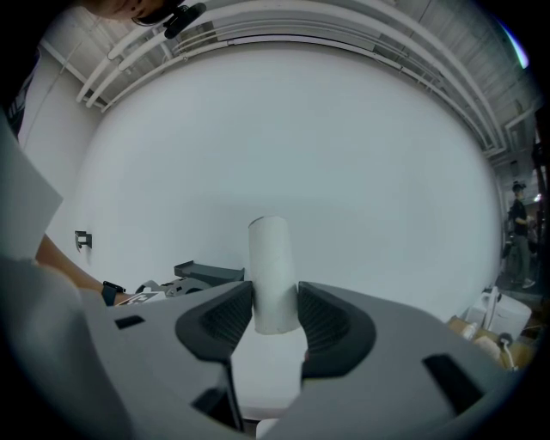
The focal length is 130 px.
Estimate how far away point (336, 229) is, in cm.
35.2
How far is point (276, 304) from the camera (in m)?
0.098
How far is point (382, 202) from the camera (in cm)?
35.8
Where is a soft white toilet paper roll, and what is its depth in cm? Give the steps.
Position in the image: (271, 268)
Edges: (251, 277), (293, 273)
Apparent size = sqrt((293 - 251)^2 + (277 - 273)^2) = 42 px
True size ≈ 3.7 cm
Distance = focal length * true size / apparent size = 130 * 3.7 / 42 = 11.5 cm
